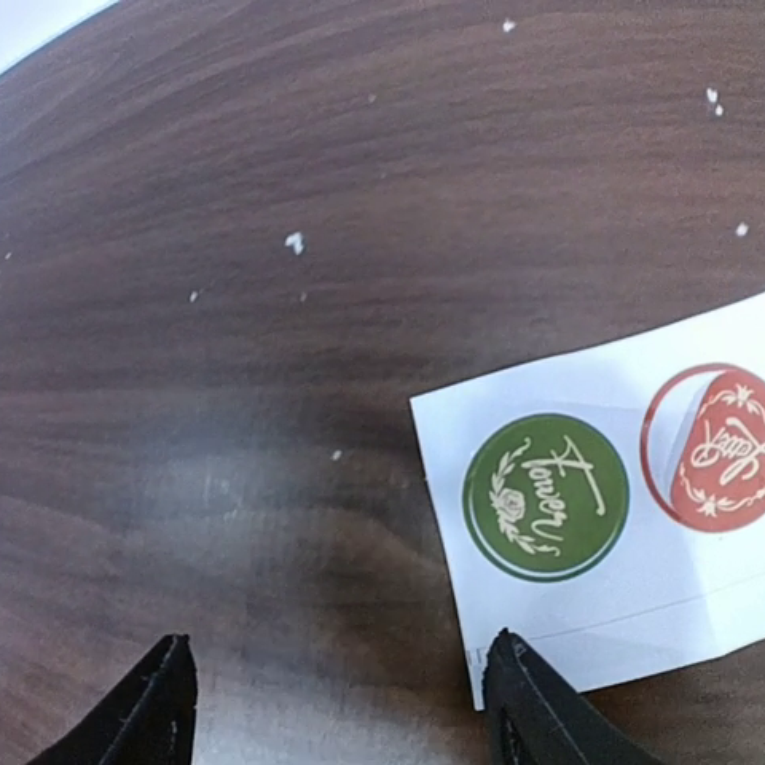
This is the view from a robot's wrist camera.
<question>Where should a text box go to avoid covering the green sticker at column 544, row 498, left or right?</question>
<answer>Left</answer>
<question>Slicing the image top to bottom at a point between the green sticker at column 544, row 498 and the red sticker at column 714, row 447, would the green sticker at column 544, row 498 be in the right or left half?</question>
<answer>Left</answer>
